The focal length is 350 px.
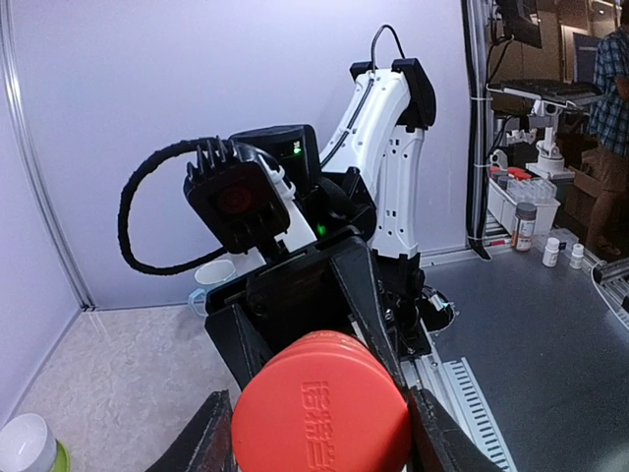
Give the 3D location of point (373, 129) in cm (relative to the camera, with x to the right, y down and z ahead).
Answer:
(6.4, -11.7, 36.6)

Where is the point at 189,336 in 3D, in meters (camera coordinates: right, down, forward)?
(-0.249, 0.197, 0.635)

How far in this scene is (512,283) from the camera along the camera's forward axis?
0.638 meters

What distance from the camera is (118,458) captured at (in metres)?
0.382

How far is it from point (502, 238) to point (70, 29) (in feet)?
3.683

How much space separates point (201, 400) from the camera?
19.24 inches

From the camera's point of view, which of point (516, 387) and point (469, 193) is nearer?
point (516, 387)

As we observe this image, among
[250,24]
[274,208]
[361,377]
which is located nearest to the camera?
[361,377]

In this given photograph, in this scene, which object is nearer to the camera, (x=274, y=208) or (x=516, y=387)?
(x=274, y=208)

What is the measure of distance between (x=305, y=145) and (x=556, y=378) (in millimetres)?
497

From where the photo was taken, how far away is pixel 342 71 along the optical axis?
610 millimetres

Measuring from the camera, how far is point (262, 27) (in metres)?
0.564

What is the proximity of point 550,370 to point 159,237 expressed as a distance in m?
0.817

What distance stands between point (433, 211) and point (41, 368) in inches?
37.80

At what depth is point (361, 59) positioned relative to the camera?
0.601 meters

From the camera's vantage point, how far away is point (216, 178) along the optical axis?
0.443 feet

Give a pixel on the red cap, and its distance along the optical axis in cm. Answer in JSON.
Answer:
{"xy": [319, 413], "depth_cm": 7.4}

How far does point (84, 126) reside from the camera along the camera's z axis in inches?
24.29
